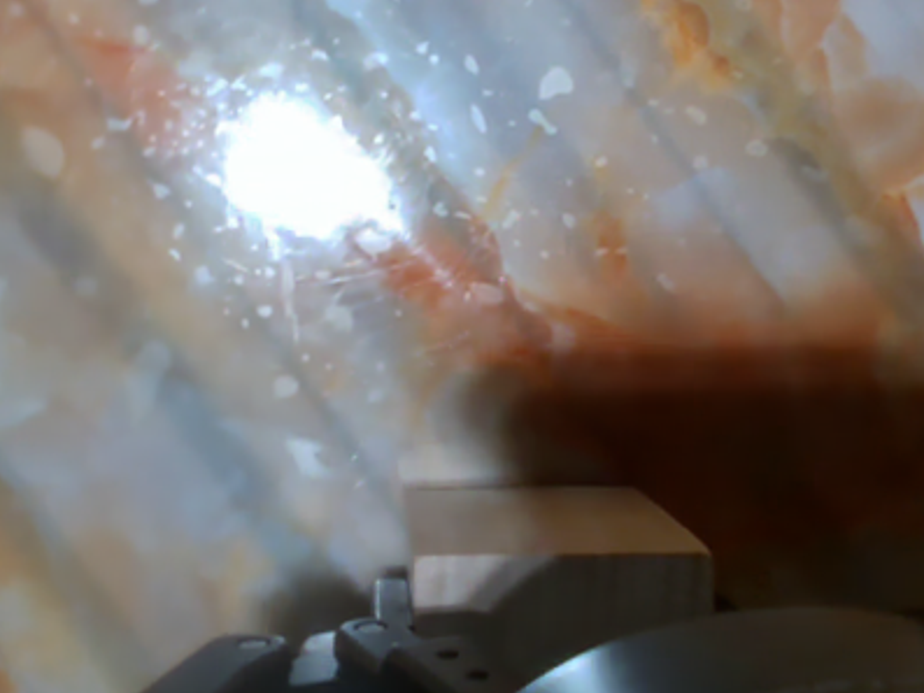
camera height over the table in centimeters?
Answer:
The camera is at 22.4 centimeters.
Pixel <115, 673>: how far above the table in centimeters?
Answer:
It's 0.0 centimeters up.
